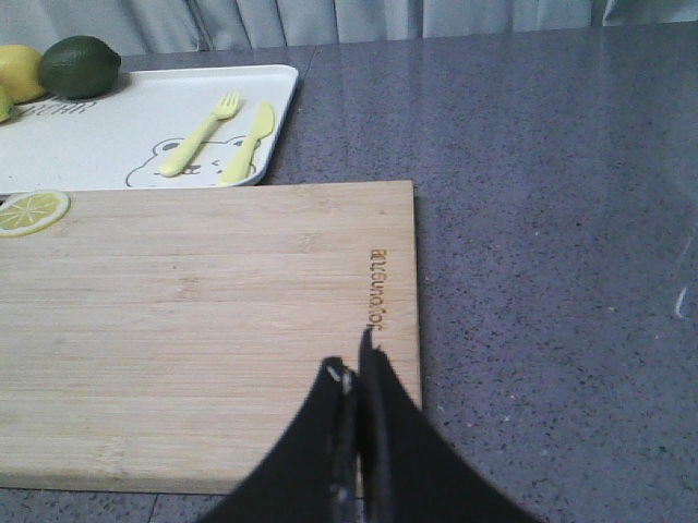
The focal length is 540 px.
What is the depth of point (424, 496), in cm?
6.6
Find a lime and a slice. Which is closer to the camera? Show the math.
Lime: pixel (79, 68), depth ≈ 59.2 cm
Slice: pixel (27, 213), depth ≈ 41.3 cm
Compare the depths: 41.3 < 59.2
Closer to the camera: slice
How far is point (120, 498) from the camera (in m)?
0.254
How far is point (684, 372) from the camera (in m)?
0.281
